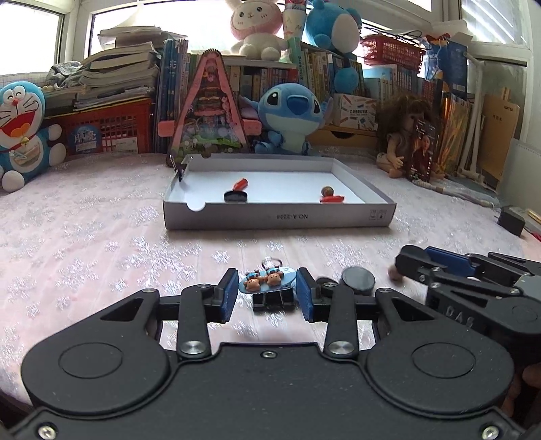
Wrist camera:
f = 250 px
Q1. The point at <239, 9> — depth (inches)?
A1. 22.0 in

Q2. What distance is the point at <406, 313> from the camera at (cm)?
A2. 8.1 cm

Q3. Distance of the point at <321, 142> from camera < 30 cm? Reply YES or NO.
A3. NO

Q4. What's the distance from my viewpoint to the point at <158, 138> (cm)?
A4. 55.5 cm

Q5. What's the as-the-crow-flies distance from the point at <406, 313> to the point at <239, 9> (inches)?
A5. 31.8 in

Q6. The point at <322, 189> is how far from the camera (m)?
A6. 0.393 m

